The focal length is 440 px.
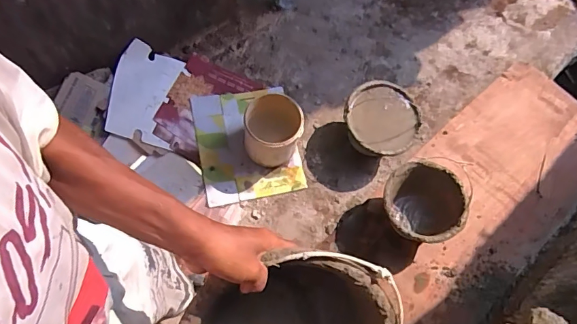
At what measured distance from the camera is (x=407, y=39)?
1.686 meters

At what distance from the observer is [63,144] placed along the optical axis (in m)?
0.415

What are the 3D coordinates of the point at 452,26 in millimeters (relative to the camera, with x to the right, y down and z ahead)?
(626, -514, 1685)

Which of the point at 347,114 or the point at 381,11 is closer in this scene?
the point at 347,114

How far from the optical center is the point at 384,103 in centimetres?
142.0

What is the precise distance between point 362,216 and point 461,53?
29.43 inches

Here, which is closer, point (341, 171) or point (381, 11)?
point (341, 171)

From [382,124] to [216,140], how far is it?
54.2 centimetres

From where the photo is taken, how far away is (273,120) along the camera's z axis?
1342 mm

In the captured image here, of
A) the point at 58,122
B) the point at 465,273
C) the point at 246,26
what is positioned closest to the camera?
the point at 58,122

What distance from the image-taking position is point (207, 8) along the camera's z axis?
1.545 m

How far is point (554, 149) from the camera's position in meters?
1.487

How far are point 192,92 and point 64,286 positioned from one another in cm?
122.0

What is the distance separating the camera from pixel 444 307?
4.246ft

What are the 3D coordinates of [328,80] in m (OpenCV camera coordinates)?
(0.146, -0.292, 1.592)

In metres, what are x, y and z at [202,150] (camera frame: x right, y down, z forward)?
(-0.284, -0.039, 1.462)

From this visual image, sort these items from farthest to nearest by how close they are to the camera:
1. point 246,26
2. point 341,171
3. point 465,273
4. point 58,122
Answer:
1. point 246,26
2. point 341,171
3. point 465,273
4. point 58,122

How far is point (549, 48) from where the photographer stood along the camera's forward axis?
5.456ft

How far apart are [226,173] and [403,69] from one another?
770mm

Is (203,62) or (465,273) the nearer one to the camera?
(465,273)

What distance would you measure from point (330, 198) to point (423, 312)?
43.8cm

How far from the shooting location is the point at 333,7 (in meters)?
1.713

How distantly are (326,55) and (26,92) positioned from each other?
1355mm
